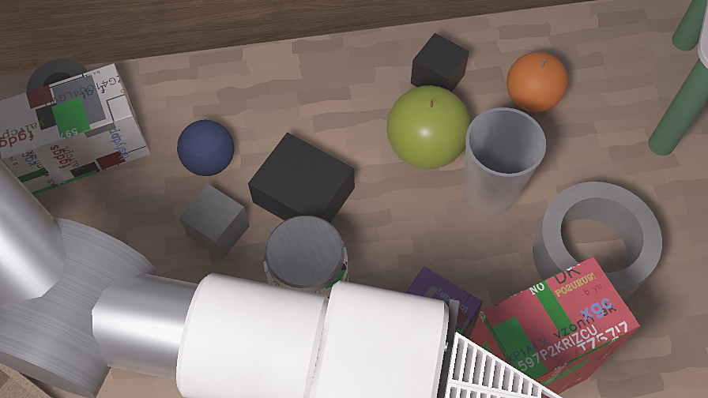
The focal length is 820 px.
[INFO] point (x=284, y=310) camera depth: 16.5 inches.
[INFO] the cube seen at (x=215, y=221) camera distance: 30.3 inches.
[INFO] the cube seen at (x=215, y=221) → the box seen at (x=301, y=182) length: 3.6 inches.
